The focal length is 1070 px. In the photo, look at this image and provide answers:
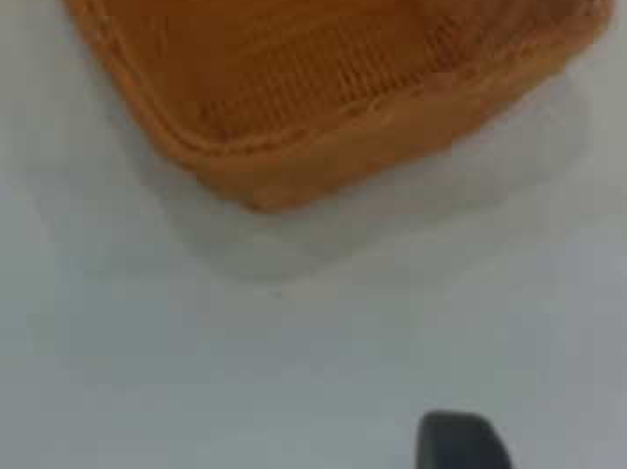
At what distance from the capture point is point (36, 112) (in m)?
0.523

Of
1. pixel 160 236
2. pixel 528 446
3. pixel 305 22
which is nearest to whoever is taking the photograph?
pixel 528 446

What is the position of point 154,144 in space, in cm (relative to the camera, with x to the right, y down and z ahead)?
(-6.0, -3.4, 40.5)

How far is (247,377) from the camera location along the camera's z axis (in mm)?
455

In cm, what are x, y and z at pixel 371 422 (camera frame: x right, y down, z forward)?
(2.3, 7.7, 44.5)

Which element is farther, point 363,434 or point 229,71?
point 229,71

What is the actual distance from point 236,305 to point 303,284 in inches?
1.23

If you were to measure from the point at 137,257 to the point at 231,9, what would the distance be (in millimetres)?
145

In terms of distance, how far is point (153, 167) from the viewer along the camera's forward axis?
0.507 meters

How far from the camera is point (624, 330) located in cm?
46.2

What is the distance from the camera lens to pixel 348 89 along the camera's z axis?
52.2 cm

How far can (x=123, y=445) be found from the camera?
1.450ft

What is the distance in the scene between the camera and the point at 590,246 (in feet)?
1.581

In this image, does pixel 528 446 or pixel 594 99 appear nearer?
pixel 528 446

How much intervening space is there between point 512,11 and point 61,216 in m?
0.225

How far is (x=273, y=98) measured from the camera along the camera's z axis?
20.46 inches

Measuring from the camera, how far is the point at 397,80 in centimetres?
52.3

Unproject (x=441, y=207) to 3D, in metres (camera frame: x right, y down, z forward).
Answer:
(0.058, -0.012, 0.493)

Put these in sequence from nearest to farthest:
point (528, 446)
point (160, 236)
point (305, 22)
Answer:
point (528, 446)
point (160, 236)
point (305, 22)

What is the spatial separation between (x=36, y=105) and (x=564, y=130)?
25.3 centimetres

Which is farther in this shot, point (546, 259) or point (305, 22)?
point (305, 22)

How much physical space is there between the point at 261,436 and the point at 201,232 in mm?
101

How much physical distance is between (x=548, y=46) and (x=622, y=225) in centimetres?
10.1
